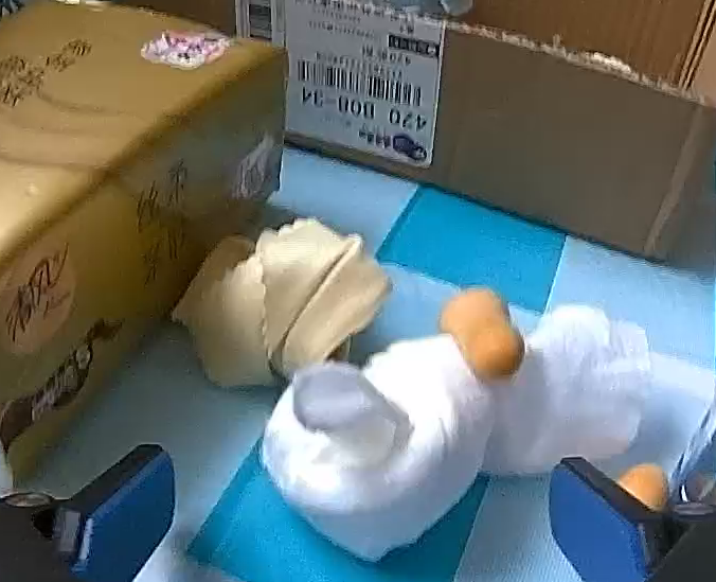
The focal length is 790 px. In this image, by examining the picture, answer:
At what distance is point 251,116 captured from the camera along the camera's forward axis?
21.8 cm

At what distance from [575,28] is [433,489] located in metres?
0.263

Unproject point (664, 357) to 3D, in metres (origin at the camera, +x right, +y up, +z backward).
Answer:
(0.092, -0.020, -0.224)

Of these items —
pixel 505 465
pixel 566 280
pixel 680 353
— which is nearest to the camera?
pixel 505 465

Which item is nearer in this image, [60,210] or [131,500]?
[131,500]

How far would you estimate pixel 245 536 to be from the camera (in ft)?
0.549

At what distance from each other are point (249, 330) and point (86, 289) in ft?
0.128

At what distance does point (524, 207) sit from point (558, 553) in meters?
0.131

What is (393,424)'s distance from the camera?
147 millimetres

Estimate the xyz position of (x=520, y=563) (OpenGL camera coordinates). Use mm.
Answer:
(36, -61, -168)

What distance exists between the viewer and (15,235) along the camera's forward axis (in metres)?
0.144

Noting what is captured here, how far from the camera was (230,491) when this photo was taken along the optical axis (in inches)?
6.91

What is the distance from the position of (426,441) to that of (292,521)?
1.67 inches

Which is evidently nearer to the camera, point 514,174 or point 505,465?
point 505,465

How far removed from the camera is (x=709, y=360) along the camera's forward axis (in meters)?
0.225

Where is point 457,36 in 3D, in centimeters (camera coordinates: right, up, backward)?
(3.0, 7.8, -23.4)

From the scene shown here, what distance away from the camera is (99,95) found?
0.185m

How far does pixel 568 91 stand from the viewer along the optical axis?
0.231 metres

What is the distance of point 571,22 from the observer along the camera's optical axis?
34.0cm

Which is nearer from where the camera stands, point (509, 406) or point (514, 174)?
point (509, 406)

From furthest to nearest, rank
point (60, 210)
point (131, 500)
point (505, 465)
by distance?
point (505, 465)
point (60, 210)
point (131, 500)

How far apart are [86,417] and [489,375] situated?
0.098 m

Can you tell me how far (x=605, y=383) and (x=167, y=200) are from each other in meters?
0.114
